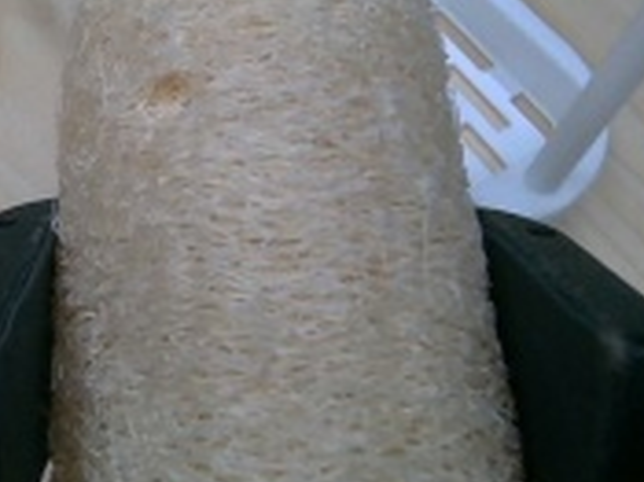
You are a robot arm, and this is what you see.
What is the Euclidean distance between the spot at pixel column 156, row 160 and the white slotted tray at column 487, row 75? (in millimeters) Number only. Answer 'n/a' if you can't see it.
146
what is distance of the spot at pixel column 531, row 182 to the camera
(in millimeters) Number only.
178
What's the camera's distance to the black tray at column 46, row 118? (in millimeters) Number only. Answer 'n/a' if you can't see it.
n/a
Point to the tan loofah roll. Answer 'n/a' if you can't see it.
column 270, row 259
